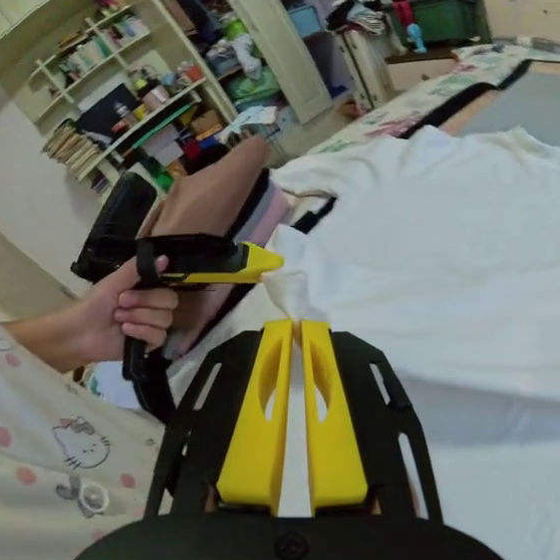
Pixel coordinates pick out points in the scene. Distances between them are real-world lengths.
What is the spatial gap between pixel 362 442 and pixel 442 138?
668 mm

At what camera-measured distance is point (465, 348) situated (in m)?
0.24

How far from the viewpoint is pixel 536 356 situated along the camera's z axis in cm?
19.1

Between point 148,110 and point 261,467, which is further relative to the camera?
point 148,110

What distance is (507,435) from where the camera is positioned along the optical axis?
165 millimetres

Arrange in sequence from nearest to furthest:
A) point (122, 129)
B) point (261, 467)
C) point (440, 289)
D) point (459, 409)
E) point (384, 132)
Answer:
point (261, 467), point (459, 409), point (440, 289), point (384, 132), point (122, 129)

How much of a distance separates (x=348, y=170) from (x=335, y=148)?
0.23 m

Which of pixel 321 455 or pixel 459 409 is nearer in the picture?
pixel 321 455

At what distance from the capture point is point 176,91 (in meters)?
2.01

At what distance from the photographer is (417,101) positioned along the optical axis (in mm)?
801

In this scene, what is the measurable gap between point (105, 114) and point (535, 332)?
9.126 ft

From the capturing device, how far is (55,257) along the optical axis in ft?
7.96

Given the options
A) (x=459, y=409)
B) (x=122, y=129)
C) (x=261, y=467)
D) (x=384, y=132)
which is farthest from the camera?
(x=122, y=129)

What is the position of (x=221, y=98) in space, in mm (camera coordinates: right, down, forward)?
(-484, -1485, 2083)

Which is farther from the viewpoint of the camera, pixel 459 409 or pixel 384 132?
pixel 384 132

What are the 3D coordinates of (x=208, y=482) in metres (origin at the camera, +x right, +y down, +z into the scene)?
(-0.018, 0.047, 0.055)

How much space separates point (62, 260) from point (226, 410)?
10.761 ft

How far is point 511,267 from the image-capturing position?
0.26 meters

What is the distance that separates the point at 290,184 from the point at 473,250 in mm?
516

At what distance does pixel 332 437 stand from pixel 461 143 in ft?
2.12

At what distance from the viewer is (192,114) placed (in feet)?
7.25

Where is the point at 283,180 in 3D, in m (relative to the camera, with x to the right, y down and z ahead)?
(0.007, -0.279, 0.776)

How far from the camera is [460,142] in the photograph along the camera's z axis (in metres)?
0.49
